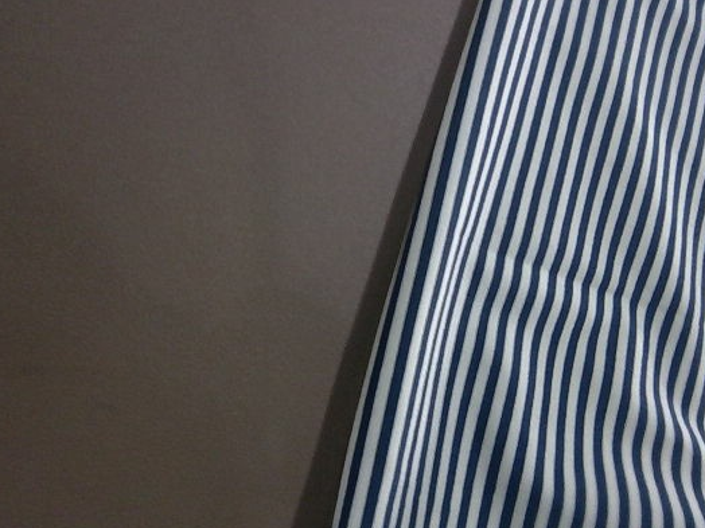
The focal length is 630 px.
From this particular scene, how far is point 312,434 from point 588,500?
0.088 metres

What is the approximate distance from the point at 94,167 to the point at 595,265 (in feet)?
0.504

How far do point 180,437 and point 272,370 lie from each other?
1.16 inches

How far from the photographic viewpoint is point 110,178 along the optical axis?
162 mm

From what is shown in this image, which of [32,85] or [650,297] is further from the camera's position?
[650,297]

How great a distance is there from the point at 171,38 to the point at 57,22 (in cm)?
2.9

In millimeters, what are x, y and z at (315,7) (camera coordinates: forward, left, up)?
(181, 11, 74)

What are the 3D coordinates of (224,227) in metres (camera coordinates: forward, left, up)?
(0.170, 0.035, 0.010)

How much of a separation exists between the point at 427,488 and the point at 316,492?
0.106 ft

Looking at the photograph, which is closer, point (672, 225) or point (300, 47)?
point (300, 47)

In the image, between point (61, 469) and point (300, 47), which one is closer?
point (61, 469)

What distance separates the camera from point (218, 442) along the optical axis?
16.7cm

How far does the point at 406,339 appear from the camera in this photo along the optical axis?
17.9 centimetres

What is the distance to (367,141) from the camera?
184 millimetres

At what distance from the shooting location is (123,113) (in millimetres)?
163

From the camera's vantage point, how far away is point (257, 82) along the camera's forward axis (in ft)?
0.574

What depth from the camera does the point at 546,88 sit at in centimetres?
20.3

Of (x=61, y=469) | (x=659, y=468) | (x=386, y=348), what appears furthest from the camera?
(x=659, y=468)

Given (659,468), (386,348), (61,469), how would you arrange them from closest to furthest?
(61,469) < (386,348) < (659,468)

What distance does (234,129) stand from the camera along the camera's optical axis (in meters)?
0.172

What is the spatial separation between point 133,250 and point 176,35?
60 millimetres

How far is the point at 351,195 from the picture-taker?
0.182 metres

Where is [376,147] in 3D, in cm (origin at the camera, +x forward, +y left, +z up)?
(18.5, -0.7, 3.5)
